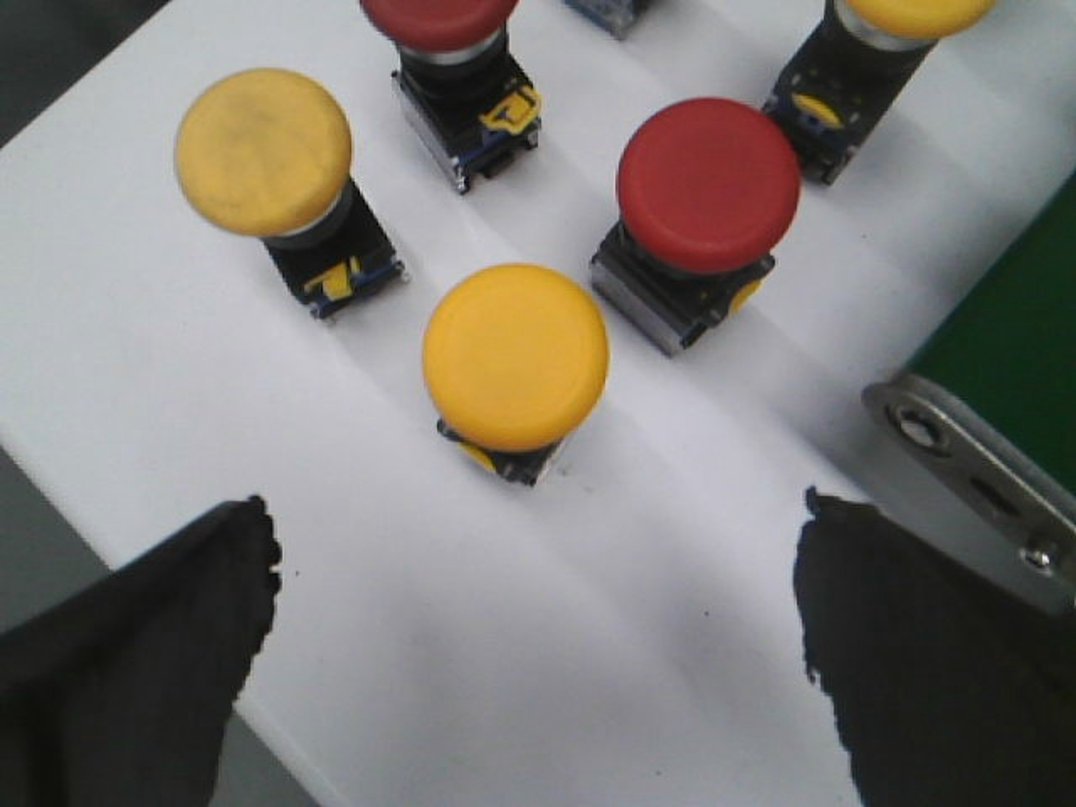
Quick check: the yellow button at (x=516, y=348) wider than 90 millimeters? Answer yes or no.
no
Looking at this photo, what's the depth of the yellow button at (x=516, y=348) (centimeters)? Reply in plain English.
The yellow button at (x=516, y=348) has a depth from the camera of 17 centimeters.
